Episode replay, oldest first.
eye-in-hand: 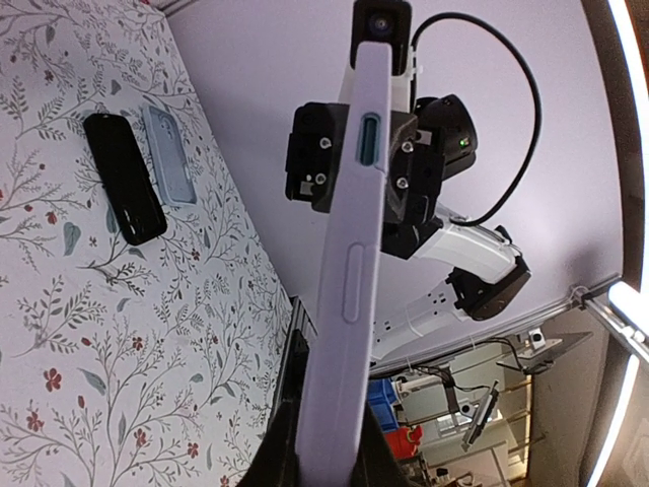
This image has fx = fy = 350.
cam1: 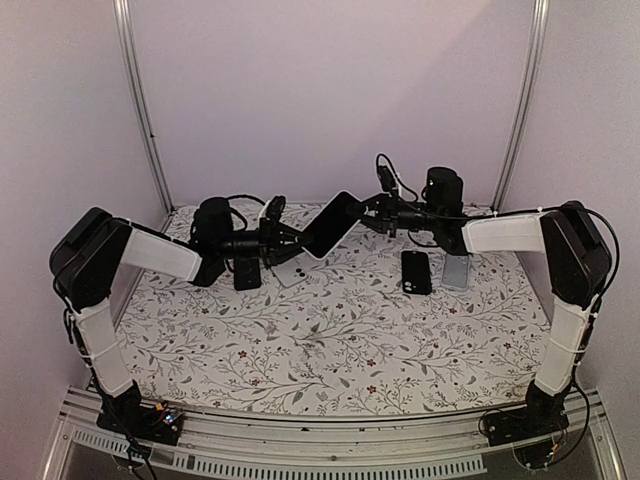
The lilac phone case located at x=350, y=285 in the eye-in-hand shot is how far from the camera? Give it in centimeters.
8 centimeters, roughly.
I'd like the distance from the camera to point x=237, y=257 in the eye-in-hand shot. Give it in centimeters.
It's 57 centimeters away.
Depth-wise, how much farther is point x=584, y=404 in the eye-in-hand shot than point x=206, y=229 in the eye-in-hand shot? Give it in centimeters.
Something like 241 centimeters.
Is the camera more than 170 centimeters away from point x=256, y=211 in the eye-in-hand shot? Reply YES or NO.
NO
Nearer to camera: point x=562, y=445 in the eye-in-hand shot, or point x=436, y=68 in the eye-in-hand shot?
That's point x=436, y=68 in the eye-in-hand shot.
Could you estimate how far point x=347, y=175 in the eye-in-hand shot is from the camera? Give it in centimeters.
Estimated at 9 centimeters.
